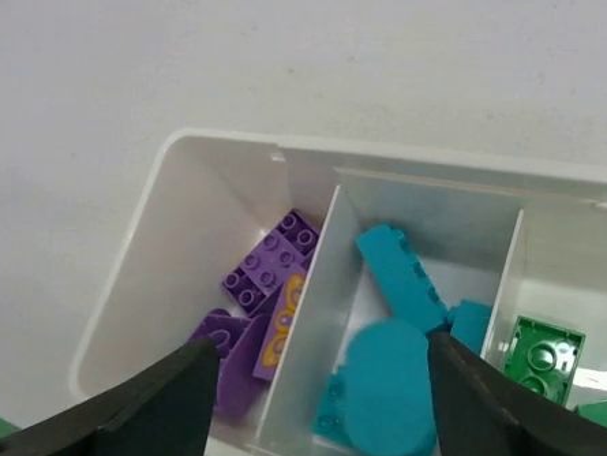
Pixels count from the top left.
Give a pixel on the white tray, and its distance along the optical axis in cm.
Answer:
<163, 260>, 28.0 centimeters
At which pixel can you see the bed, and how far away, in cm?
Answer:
I don't see any bed in this image.
